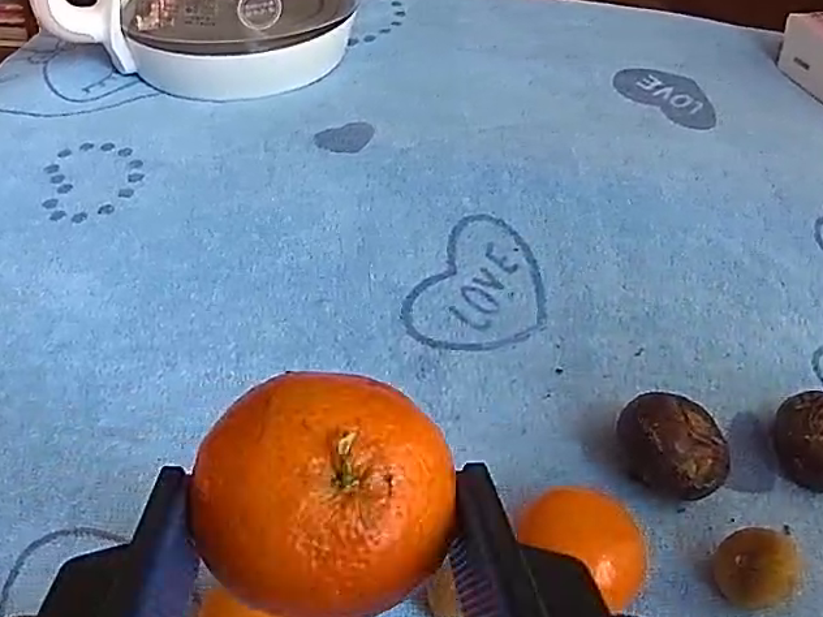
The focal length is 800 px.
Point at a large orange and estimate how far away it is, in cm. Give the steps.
Location: (319, 501)
Edges: (190, 498), (453, 498)
Apparent span = 453 - 190 = 263 px
Real span ≈ 3.6 cm
Distance = focal length · real span / apparent span = 800 · 3.6 / 263 = 11.0 cm
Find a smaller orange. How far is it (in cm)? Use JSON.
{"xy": [587, 525], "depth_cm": 20.4}
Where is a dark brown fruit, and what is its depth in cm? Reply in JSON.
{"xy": [673, 448], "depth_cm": 22.7}
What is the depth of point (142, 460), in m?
0.25
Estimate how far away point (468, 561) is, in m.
0.10
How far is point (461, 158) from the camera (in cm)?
39.1
